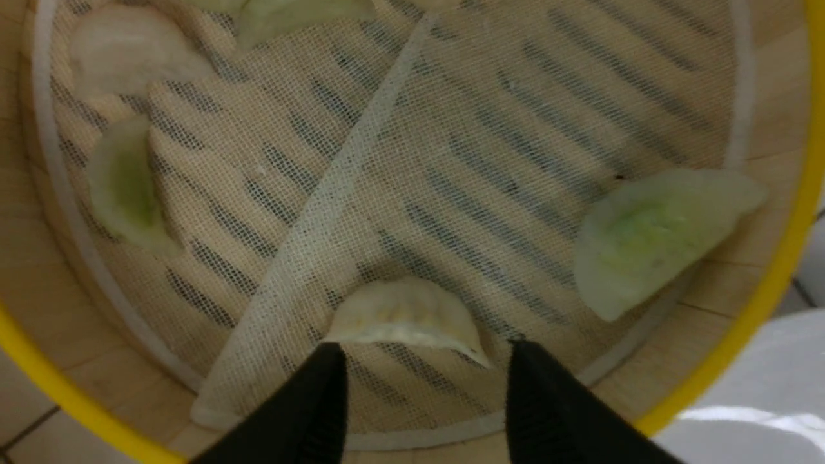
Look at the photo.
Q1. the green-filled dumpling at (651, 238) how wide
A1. 3.2 centimeters

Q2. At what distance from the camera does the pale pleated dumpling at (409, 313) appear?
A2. 18.2 centimeters

